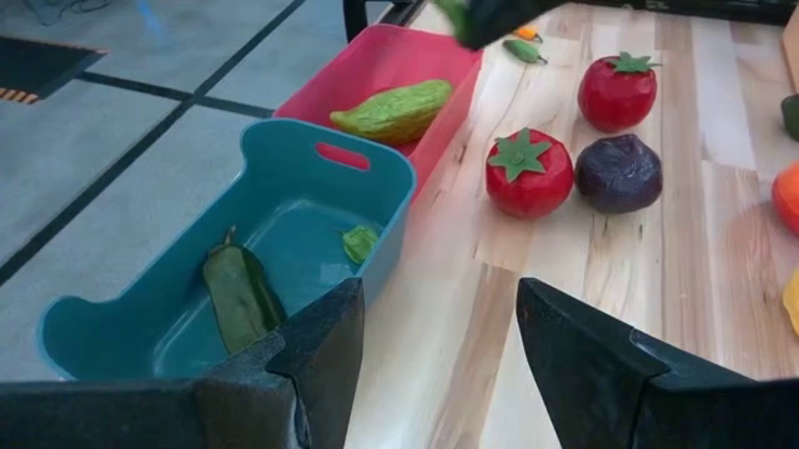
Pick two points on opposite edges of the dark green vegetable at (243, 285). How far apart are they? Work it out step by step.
Physical size ~ 4.0 cm
Edges: (211, 302), (265, 274)
Size in the image = sqrt((265 - 211)**2 + (302 - 274)**2) = 61 px
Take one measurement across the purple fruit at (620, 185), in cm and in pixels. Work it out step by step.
Physical size ~ 5.9 cm
Edges: (612, 138), (625, 212)
Size in the image = sqrt((625 - 612)**2 + (212 - 138)**2) = 75 px
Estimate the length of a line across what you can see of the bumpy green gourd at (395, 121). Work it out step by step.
Physical size ~ 5.1 cm
Edges: (388, 90), (402, 145)
Size in the image = sqrt((402 - 388)**2 + (145 - 90)**2) = 57 px
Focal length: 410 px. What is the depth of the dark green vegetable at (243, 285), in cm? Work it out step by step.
Depth = focal length * physical size / size in the image = 410 * 4.0 / 61 = 26.9 cm
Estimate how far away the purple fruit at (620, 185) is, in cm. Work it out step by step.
Depth = focal length * physical size / size in the image = 410 * 5.9 / 75 = 32.3 cm
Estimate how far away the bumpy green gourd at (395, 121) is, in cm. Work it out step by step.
Depth = focal length * physical size / size in the image = 410 * 5.1 / 57 = 36.7 cm
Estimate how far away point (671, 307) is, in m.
0.283
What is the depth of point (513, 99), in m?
0.439
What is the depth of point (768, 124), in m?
0.398
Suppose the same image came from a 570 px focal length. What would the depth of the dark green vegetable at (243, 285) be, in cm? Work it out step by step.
Depth = focal length * physical size / size in the image = 570 * 4.0 / 61 = 37.4 cm
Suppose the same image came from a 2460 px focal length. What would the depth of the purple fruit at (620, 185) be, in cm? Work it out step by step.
Depth = focal length * physical size / size in the image = 2460 * 5.9 / 75 = 193.5 cm
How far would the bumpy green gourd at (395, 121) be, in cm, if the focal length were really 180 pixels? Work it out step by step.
Depth = focal length * physical size / size in the image = 180 * 5.1 / 57 = 16.1 cm
